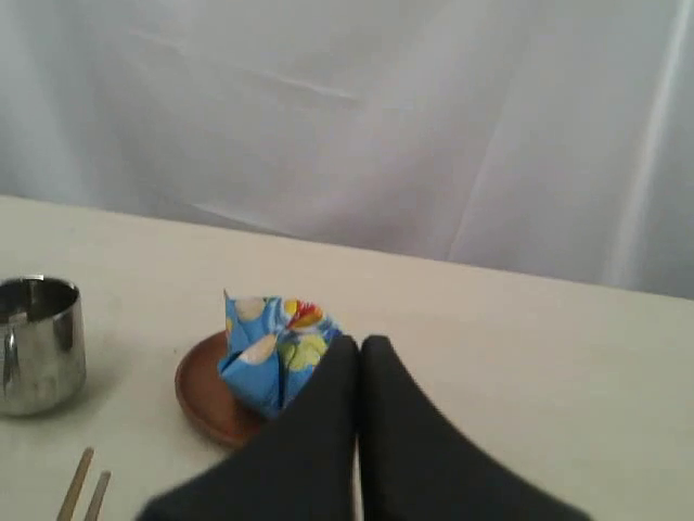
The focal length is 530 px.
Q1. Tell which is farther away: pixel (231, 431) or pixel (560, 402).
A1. pixel (560, 402)

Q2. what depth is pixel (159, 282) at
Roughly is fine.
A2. ~576 mm

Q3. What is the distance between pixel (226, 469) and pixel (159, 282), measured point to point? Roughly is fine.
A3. ~544 mm

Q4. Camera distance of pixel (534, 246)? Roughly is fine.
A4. ~882 mm

